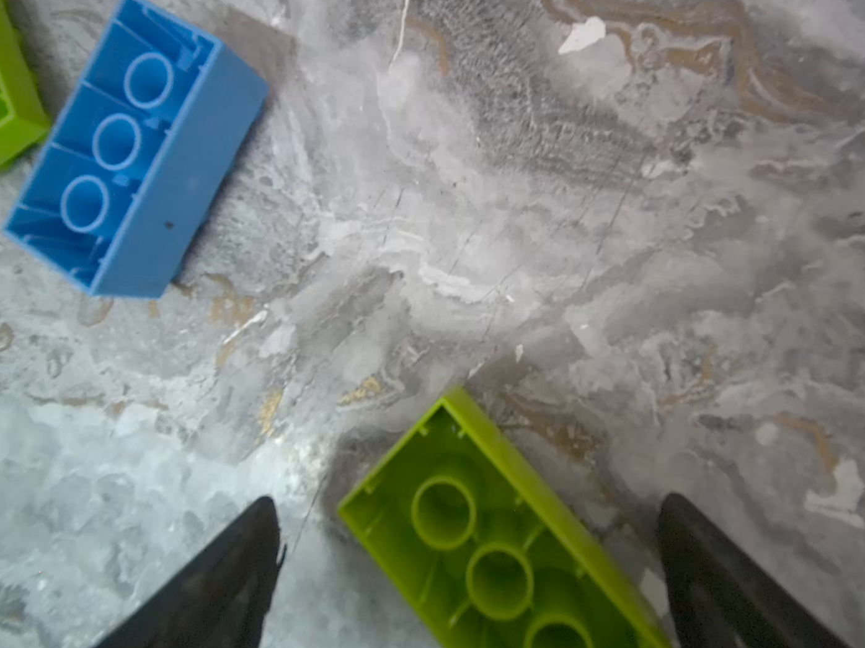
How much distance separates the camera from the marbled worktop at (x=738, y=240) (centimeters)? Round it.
Depth: 10 cm.
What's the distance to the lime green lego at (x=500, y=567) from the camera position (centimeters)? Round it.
I'd estimate 9 cm.
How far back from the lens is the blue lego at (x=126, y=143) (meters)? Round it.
It's roughly 0.11 m from the lens.
